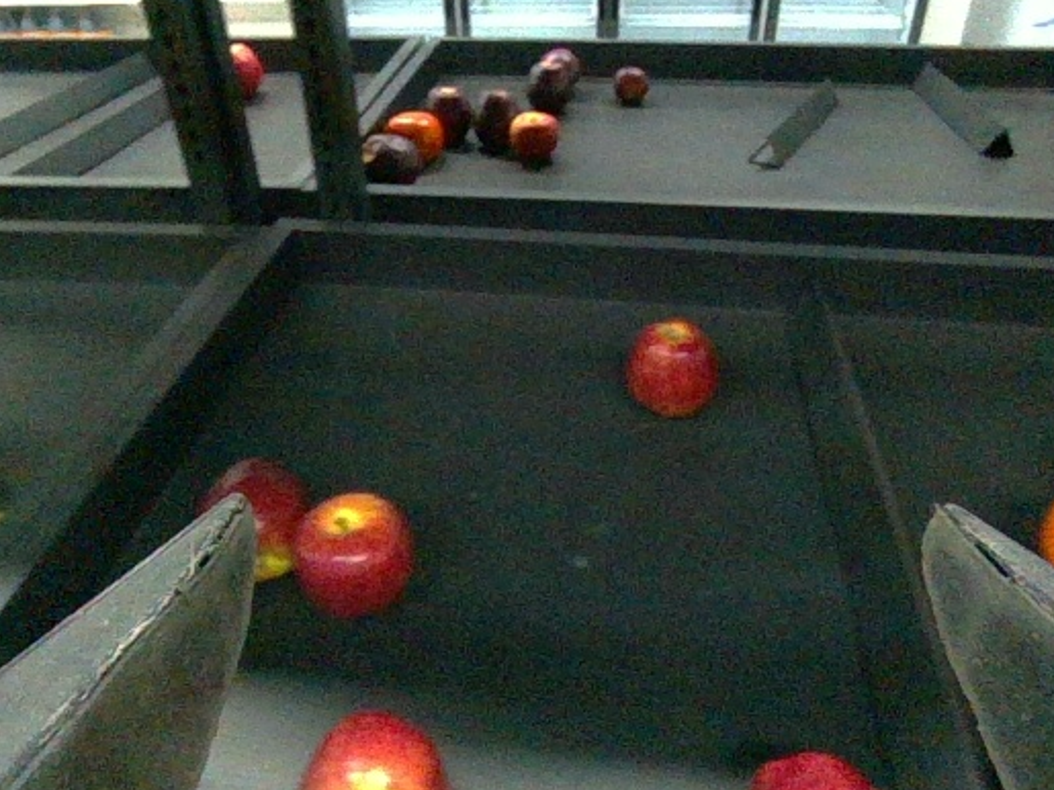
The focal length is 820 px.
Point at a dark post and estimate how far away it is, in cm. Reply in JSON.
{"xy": [197, 31], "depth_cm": 84.3}
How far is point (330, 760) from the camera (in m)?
0.420
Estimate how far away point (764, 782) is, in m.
0.415
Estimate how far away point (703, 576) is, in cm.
60.8
